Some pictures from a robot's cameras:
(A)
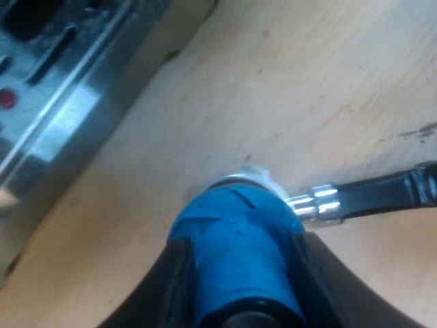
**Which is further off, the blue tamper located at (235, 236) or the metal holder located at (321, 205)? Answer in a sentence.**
Given the blue tamper located at (235, 236) and the metal holder located at (321, 205), the farther one from the lens is the metal holder.

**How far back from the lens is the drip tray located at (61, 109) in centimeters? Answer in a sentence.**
The depth of the drip tray located at (61, 109) is 19.9 cm.

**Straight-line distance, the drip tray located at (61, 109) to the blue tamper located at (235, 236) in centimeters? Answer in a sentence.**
A straight line from the drip tray located at (61, 109) to the blue tamper located at (235, 236) would be 12.5 cm long.

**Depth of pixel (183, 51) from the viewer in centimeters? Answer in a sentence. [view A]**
From the look of it, pixel (183, 51) is 26.4 cm from the camera.

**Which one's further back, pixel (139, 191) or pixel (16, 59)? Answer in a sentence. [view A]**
Of pixel (139, 191) and pixel (16, 59), the more distant from the viewpoint is pixel (139, 191).

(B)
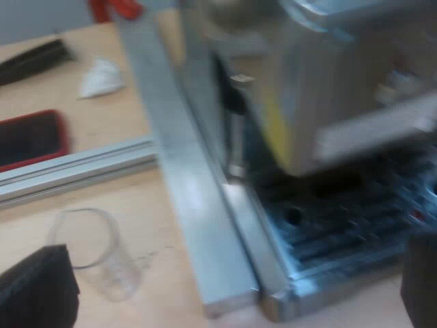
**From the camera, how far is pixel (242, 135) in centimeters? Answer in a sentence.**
The range from the camera to pixel (242, 135) is 35.1 cm.

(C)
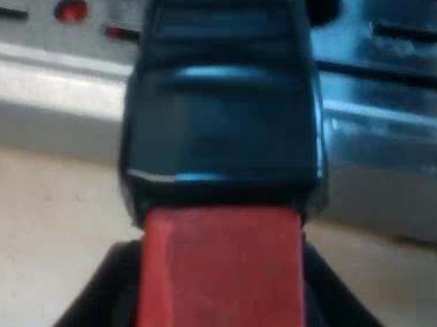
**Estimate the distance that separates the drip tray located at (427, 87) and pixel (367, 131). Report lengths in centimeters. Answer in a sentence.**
As the crow flies, the drip tray located at (427, 87) to pixel (367, 131) is 2.2 cm.

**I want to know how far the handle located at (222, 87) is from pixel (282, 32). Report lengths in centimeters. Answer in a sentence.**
The straight-line distance between the handle located at (222, 87) and pixel (282, 32) is 1.2 cm.

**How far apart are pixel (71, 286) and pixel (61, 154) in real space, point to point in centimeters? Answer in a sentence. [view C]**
Between pixel (71, 286) and pixel (61, 154), the distance is 4.7 cm.

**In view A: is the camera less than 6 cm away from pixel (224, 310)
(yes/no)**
no

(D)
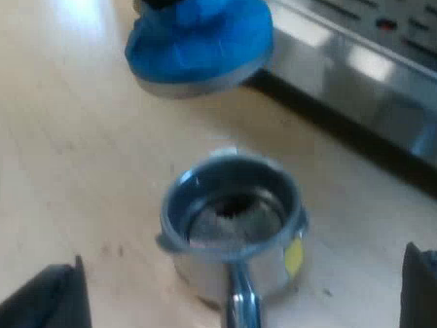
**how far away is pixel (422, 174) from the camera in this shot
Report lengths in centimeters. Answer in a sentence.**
Measured from the camera, pixel (422, 174) is 30.5 cm away.

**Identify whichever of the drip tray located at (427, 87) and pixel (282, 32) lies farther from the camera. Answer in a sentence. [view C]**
Depth comparison of the drip tray located at (427, 87) and pixel (282, 32): the farther is the drip tray located at (427, 87).

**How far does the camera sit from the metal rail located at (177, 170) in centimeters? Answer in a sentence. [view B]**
The depth at the metal rail located at (177, 170) is 43.0 cm.

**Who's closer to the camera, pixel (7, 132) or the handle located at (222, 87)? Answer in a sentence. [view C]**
From the camera's viewpoint, the closer of pixel (7, 132) and the handle located at (222, 87) is the handle located at (222, 87).

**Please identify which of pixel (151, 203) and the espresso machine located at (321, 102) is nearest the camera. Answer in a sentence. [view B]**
Between the espresso machine located at (321, 102) and pixel (151, 203), the nearer to the camera turns out to be the espresso machine located at (321, 102).

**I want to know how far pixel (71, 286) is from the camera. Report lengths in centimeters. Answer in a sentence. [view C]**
Seen from the camera, pixel (71, 286) lies at a depth of 24.8 cm.

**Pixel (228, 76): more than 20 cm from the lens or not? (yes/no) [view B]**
yes

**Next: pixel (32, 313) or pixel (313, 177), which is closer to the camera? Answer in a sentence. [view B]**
For pixel (32, 313) versus pixel (313, 177), closer to the camera is pixel (32, 313).

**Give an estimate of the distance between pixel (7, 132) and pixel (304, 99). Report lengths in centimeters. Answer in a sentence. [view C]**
distance from pixel (7, 132) to pixel (304, 99) is roughly 17.5 cm

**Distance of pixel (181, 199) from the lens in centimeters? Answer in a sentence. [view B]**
The camera sees pixel (181, 199) at a depth of 41.3 cm.

